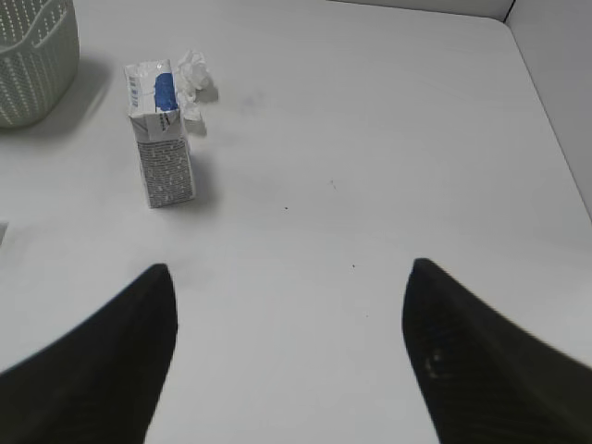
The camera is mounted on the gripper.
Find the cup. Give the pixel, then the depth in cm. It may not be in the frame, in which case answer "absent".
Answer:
absent
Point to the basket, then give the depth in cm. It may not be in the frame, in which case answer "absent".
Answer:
column 32, row 55, 37 centimeters
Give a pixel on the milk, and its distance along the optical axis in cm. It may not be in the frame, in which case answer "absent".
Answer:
column 158, row 138, 33 centimeters
